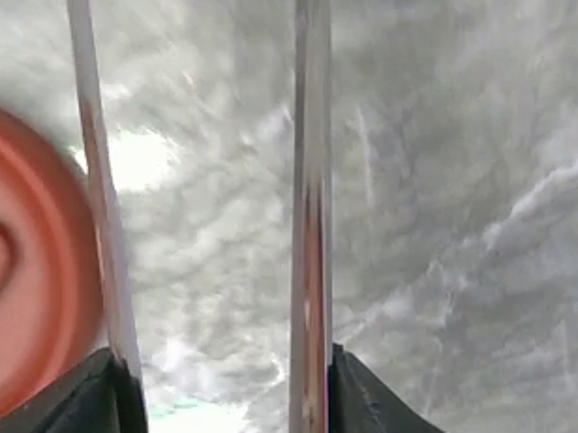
Report the depth value at the surface at (391, 66). (in cm) Number only.
=> 22.1
how far the surface at (4, 368) from the counter @ (537, 109)
(in cm) Number only.
=> 17.7
What's the depth to the counter @ (537, 109)? (in cm) Number only.
=> 22.0
